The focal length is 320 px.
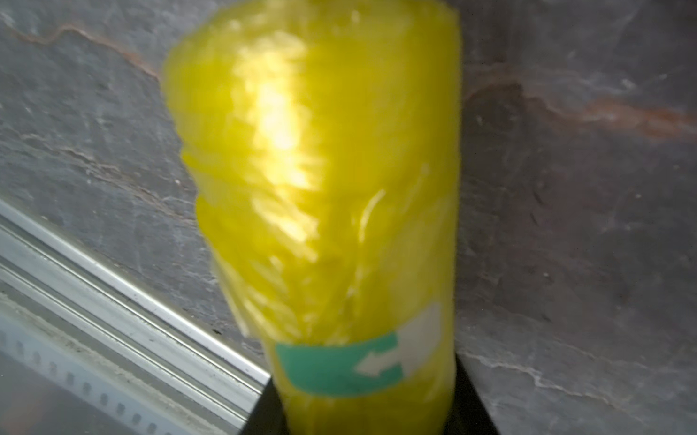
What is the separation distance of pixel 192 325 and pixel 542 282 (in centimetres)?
14.4

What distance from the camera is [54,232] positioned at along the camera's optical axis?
144 millimetres

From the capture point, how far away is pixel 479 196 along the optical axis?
0.279 feet

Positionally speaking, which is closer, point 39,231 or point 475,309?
point 475,309

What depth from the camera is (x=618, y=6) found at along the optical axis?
2.25 inches

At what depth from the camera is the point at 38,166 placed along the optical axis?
0.413 feet

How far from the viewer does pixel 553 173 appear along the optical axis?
77 mm

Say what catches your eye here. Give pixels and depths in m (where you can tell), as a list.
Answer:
- stray yellow roll (316, 164)
- rail (68, 302): 0.171 m

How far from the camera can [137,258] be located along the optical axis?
139mm

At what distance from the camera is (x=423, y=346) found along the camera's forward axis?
0.198 feet

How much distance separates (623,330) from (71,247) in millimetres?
212

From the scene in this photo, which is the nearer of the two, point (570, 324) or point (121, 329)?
point (570, 324)

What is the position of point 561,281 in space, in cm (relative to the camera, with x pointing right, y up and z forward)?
(6.3, -1.7, 9.2)

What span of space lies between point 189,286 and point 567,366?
0.146 metres

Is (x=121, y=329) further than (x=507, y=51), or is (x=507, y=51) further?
(x=121, y=329)

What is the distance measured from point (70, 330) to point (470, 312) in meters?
0.207

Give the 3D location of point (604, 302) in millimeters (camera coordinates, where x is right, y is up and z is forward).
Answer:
(76, -23, 92)

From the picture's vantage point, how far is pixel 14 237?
0.504 ft
